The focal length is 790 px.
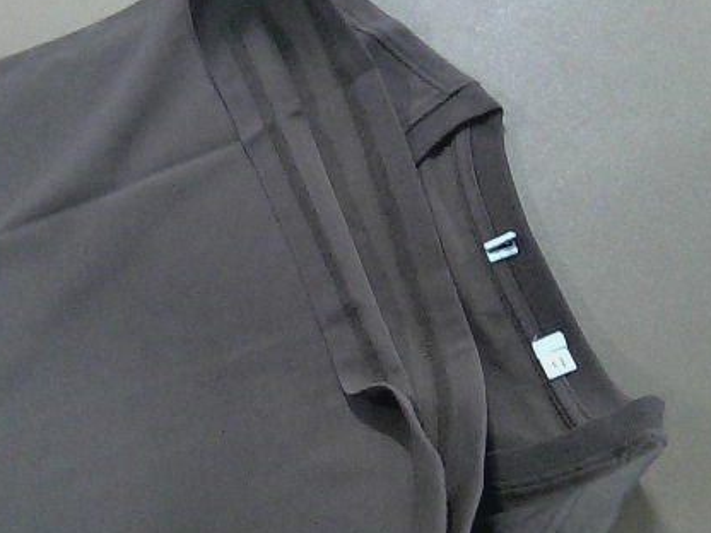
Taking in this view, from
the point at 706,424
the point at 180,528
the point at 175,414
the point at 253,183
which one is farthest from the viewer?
the point at 253,183

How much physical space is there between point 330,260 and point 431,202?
0.05 metres

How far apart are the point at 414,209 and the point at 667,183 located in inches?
4.25

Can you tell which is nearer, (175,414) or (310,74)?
(175,414)

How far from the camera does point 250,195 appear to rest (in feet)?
1.25

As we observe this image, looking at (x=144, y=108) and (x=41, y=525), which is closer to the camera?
(x=41, y=525)

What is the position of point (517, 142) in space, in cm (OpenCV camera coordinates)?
(7.3, -5.6, 36.4)

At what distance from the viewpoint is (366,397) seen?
33.3cm

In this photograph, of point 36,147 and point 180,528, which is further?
point 36,147

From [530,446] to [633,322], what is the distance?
0.07 m

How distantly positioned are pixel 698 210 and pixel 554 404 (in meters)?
0.11

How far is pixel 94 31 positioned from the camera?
43.8cm

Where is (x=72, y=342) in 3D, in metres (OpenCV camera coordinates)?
(-0.138, 0.037, 0.381)

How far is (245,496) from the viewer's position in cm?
33.4

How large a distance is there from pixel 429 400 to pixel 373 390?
2.6 cm

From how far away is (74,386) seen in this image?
14.71 inches

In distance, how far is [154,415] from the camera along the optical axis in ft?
1.18

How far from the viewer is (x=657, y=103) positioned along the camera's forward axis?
35.5cm

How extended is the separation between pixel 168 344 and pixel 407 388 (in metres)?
0.12

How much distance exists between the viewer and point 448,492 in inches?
11.73

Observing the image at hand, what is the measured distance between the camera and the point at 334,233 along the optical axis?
35.7cm

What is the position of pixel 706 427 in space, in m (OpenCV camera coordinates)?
(0.137, 0.063, 0.309)

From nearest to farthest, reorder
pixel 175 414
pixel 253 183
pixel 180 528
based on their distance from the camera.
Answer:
pixel 180 528 < pixel 175 414 < pixel 253 183
